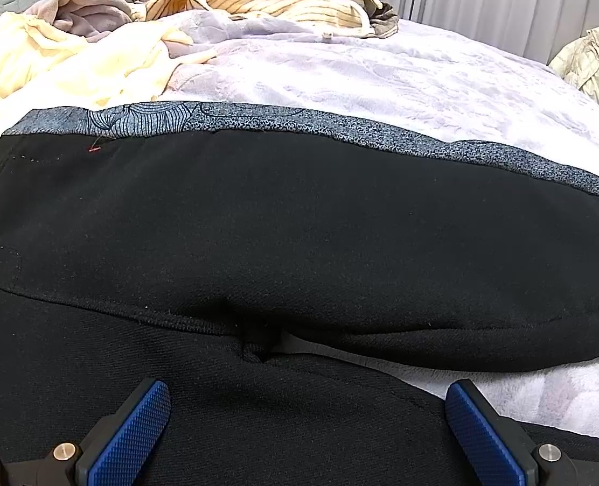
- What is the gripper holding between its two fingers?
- The gripper is not holding anything between its fingers, which are open and apart.
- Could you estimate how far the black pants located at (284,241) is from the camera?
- It's roughly 5.3 in from the lens.
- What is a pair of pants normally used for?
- Being worn to cover the legs
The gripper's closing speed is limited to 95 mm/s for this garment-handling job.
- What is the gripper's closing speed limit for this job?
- The gripper's closing speed limit is 95 mm/s.
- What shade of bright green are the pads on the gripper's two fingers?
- The pads on the gripper's fingers are blue, not green.
